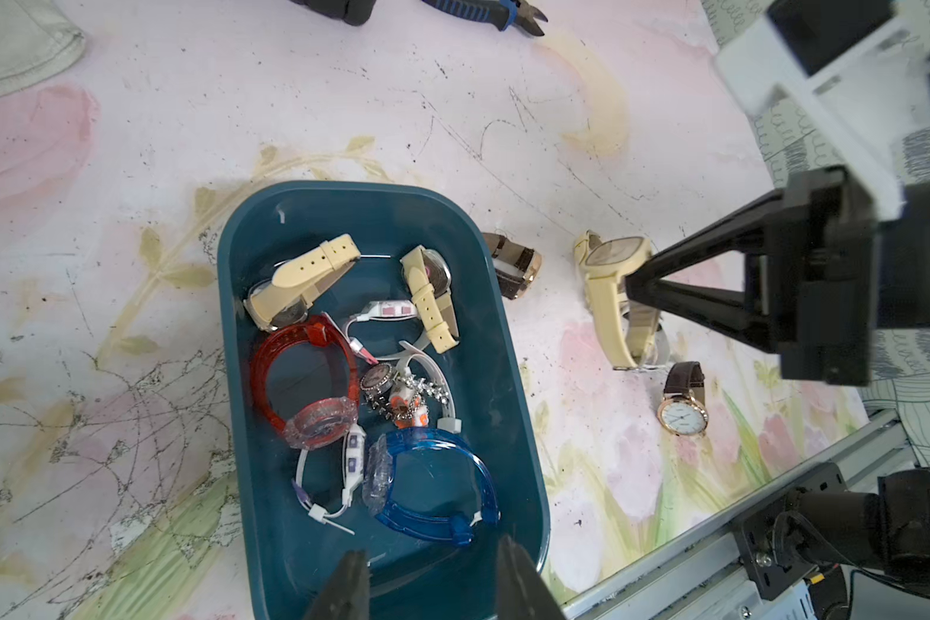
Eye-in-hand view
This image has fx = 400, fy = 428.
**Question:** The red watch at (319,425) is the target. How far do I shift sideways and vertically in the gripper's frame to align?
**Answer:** left: 6.2cm, down: 4.7cm

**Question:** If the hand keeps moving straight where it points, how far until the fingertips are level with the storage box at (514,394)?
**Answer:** approximately 15.2cm

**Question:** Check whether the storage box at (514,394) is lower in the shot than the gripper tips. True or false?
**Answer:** false

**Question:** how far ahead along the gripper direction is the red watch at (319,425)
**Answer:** approximately 11.4cm

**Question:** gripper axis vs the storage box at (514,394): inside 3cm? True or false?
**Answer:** false

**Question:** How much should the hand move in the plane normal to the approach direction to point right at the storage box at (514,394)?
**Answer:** right: 5.2cm, down: 5.2cm

